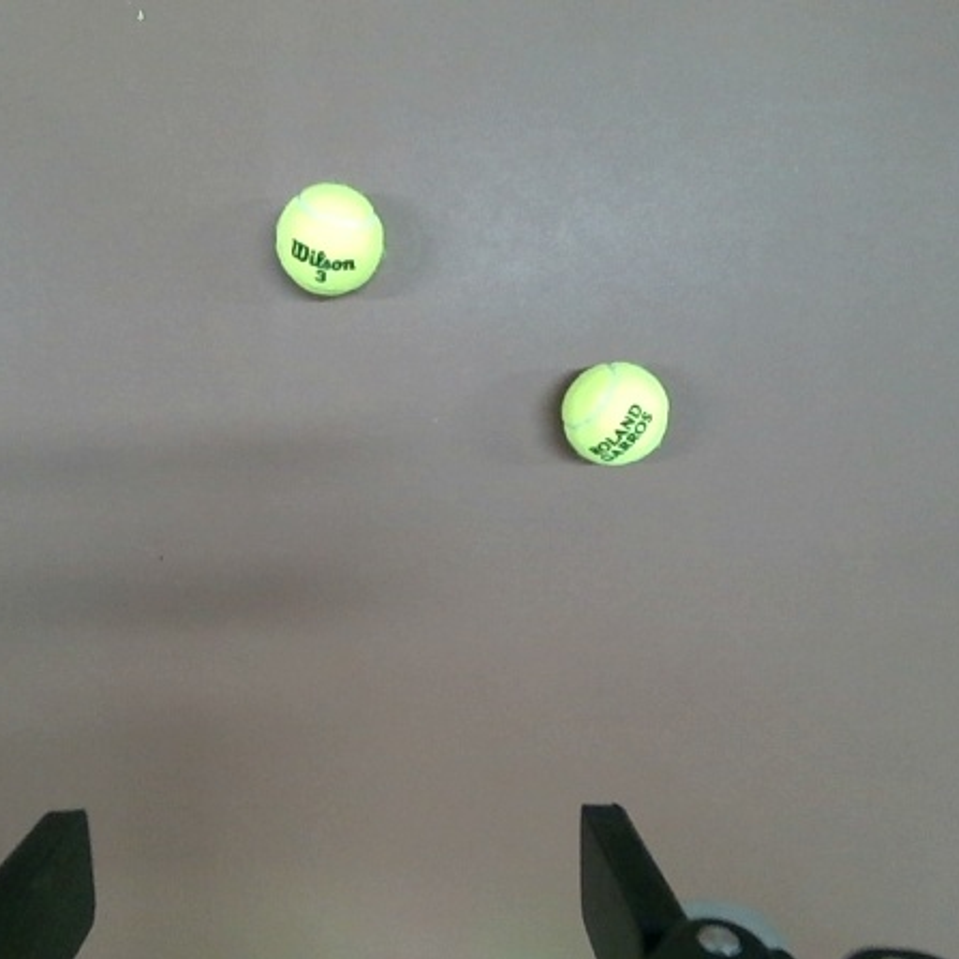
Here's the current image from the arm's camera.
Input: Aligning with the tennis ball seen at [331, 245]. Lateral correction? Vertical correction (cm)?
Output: left: 2.2 centimetres / up: 18.5 centimetres
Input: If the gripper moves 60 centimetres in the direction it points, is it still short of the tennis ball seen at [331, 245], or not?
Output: nope
